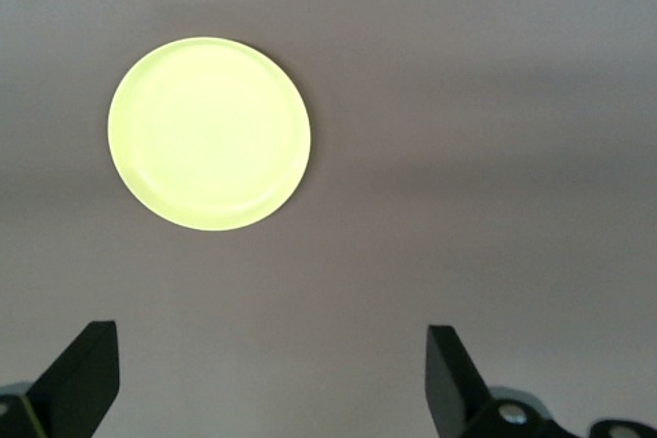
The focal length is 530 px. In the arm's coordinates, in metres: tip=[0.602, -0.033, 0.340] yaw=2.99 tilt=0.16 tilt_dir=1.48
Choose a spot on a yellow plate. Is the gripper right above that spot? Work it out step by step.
Yellow plate: at (207, 124)
Where the gripper would land: (292, 112)
Error right in the image ~ -0.079 m
Error up in the image ~ -0.010 m
Image right, in the arm's axes = (cos(yaw), sin(yaw)) = (cos(2.99), sin(2.99)) = (-0.989, 0.151)
Image up, in the arm's axes = (-sin(yaw), cos(yaw)) = (-0.151, -0.989)
Move = error right * image right + error up * image up = -0.079 * (-0.989, 0.151) + (-0.010) * (-0.151, -0.989) = (0.080, -0.002) m
Goal = tip + move = (0.602, -0.033) + (0.080, -0.002) = (0.682, -0.035) m
Distance to move = sqrt(0.080**2 + (-0.002)**2) = 0.080 m
Lined up (within 0.02 m)? 0.080 >= 0.02, so no
